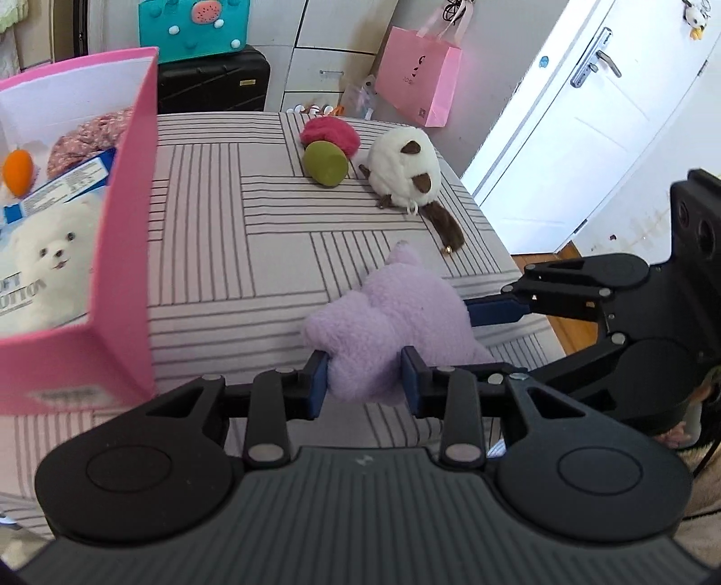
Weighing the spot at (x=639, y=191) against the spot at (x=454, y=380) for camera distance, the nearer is the spot at (x=454, y=380).
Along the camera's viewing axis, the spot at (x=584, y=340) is 1295 mm out.
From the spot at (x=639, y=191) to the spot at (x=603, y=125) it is 569 mm.
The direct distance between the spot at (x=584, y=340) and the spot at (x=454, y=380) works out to 1579 mm.
